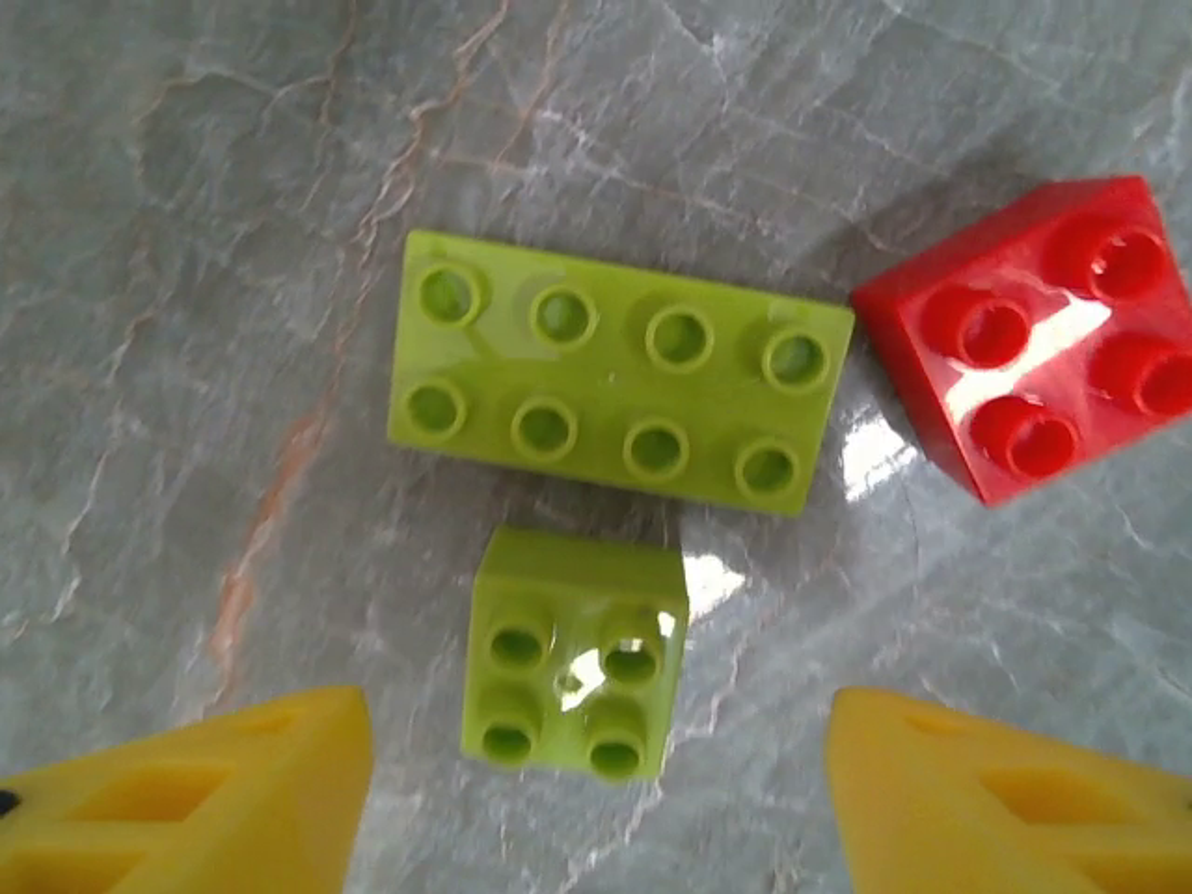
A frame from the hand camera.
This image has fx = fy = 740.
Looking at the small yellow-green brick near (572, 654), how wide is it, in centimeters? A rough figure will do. 3
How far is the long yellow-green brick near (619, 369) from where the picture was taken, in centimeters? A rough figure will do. 10
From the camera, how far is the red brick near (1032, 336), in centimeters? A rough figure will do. 9
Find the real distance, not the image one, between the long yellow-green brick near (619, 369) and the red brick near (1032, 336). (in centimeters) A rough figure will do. 5
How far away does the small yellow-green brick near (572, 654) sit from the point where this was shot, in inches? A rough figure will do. 4
